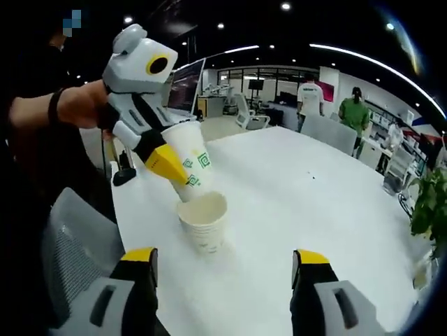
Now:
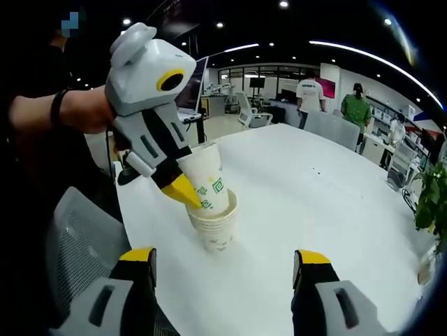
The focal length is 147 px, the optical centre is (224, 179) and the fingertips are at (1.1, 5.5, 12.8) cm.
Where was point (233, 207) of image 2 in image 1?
[223, 212]
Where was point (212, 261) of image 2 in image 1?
[203, 264]
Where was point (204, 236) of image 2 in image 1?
[195, 241]
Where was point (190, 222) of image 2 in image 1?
[181, 227]
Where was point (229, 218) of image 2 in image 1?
[219, 223]
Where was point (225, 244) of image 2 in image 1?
[215, 248]
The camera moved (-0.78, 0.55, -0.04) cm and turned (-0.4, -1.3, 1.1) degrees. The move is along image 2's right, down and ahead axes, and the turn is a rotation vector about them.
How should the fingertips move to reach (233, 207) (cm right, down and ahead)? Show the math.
Same point in image 1: (223, 212)
Lens distortion: small
Corrected for the turn = (223, 212) rotated by (0.4, 1.3, -1.1) degrees = (227, 211)
Shift in x = 227 - 233 = -6 px, too small to triangulate
Estimated depth: about 20.1 cm
Right of the camera = (x - centre x) * depth / focal length = (233 - 224) * 20.1 / 147 = 1.2 cm
Down from the camera = (y - centre y) * depth / focal length = (207 - 179) * 20.1 / 147 = 3.8 cm
From the fingertips = (right, down, depth) - fingertips = (1.2, 3.8, 20.1) - (1.1, 5.5, 12.8) = (0.1, -1.7, 7.3) cm
Between the fingers? no
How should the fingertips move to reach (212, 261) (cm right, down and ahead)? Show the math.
Same point in image 1: (203, 264)
Lens distortion: too large to triangulate
Estimated depth: about 23.5 cm
Right of the camera: about -2.0 cm
Down from the camera: about 14.8 cm
From the fingertips = (right, down, depth) - fingertips = (-2.0, 14.8, 23.5) - (1.1, 5.5, 12.8) = (-3.1, 9.3, 10.7) cm
Between the fingers? no
